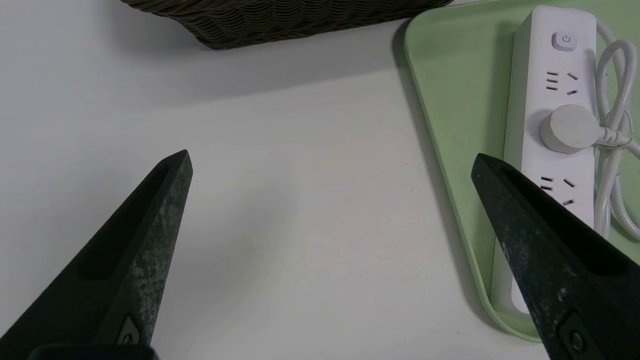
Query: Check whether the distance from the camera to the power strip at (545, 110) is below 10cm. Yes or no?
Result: No.
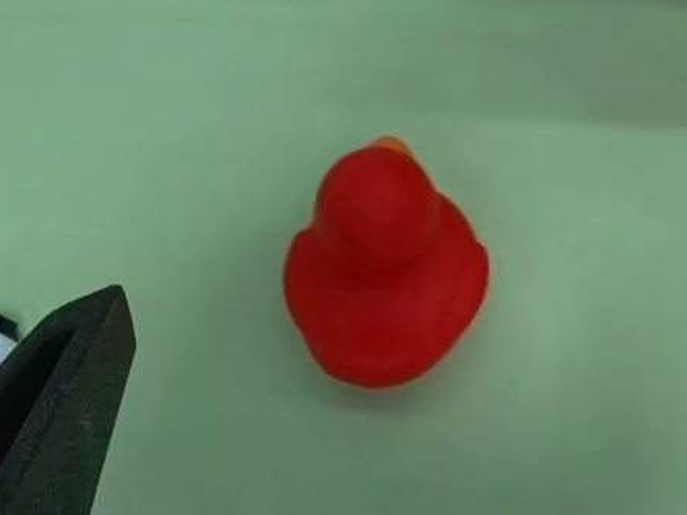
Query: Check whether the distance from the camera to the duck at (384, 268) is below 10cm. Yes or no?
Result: No.
